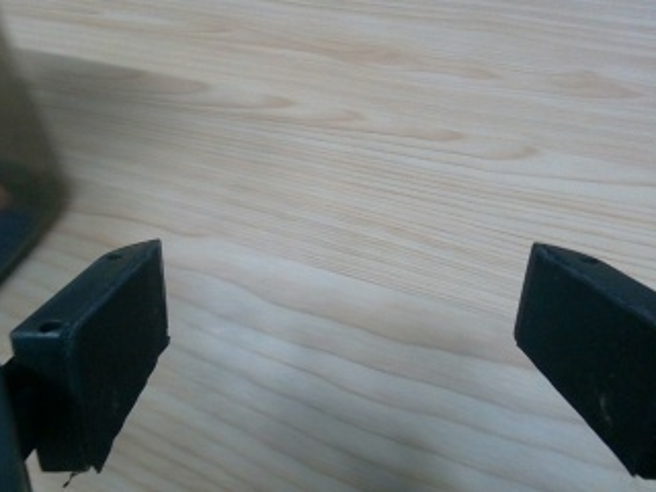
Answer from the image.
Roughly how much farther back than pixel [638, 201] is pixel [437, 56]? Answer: ~6.9 centimeters
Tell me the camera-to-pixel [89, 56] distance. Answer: ~25.7 centimeters
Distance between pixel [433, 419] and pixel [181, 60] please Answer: ~23.2 centimeters
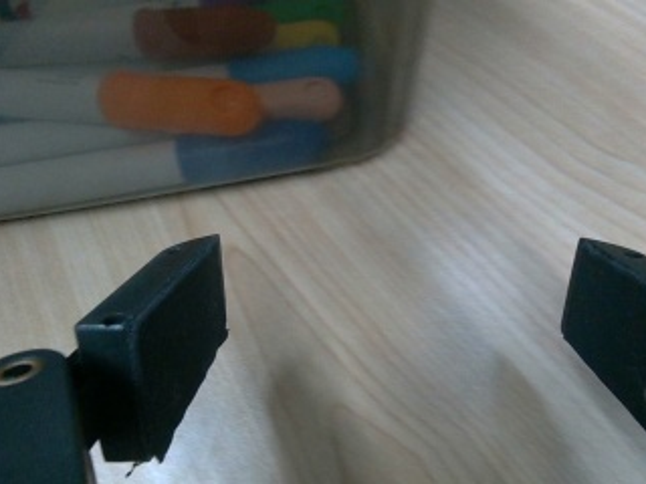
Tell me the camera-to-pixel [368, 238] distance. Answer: ~13.9 centimeters
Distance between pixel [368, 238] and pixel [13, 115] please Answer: ~12.0 centimeters
